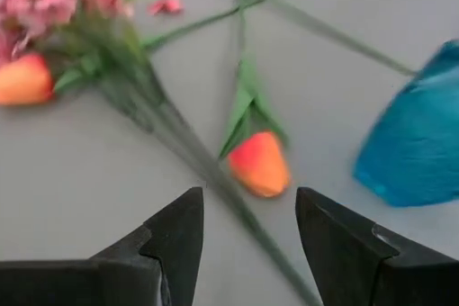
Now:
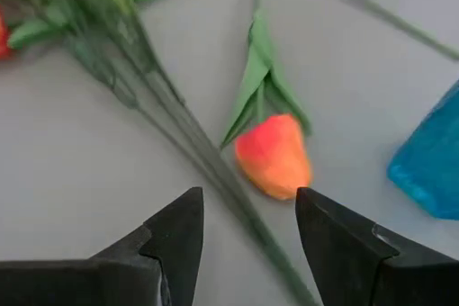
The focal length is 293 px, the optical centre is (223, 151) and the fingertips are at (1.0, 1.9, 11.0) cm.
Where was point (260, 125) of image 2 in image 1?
[247, 140]
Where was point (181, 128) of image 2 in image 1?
[187, 147]
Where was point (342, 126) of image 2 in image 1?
[315, 138]
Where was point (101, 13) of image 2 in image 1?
[121, 61]
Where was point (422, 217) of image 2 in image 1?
[384, 206]
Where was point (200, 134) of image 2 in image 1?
[202, 151]
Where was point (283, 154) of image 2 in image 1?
[267, 161]
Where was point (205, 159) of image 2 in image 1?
[207, 170]
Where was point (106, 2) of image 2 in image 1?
[124, 52]
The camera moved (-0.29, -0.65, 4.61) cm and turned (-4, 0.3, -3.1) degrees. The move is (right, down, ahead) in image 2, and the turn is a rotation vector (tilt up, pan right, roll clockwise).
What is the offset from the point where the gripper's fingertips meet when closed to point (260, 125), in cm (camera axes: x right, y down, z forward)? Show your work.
Match in image 1: (247, 140)
Lens distortion: small
Corrected for the turn = (247, 140) rotated by (4, -0.3, 3.1) degrees = (247, 121)
Shift in x = 247 - 260 = -13 px
Pixels from centre = 247 - 223 = 24 px
Depth = (focal length * move right - pixels from centre * move ahead) / shift = (293 * (-0.29) - 24 * 4.61) / (-13) = (-84.97 - 110.64) / (-13) = -195.61 / (-13) = 15.0 cm
Right of the camera = (x - centre x) * depth / focal length = (260 - 223) * 15.0 / 293 = 1.9 cm
Down from the camera = (y - centre y) * depth / focal length = (125 - 151) * 15.0 / 293 = -1.3 cm
Offset = (right, down, depth) - fingertips = (1.9, -1.3, 15.0) - (1.0, 1.9, 11.0) = (0.9, -3.2, 4.0) cm
Would closing now pinch that exact spot? no
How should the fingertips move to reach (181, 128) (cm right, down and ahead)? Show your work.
Match in image 1: (187, 147)
Lens distortion: small
Corrected for the turn = (187, 147) rotated by (4, -0.3, 3.1) degrees = (186, 124)
Shift in x = 186 - 181 = 5 px, too small to triangulate
Depth ~ 16.9 cm
Right of the camera = (x - centre x) * depth / focal length = (181 - 223) * 16.9 / 293 = -2.4 cm
Down from the camera = (y - centre y) * depth / focal length = (128 - 151) * 16.9 / 293 = -1.3 cm
Offset = (right, down, depth) - fingertips = (-2.4, -1.3, 16.9) - (1.0, 1.9, 11.0) = (-3.4, -3.2, 5.9) cm
Would closing now pinch that exact spot? no
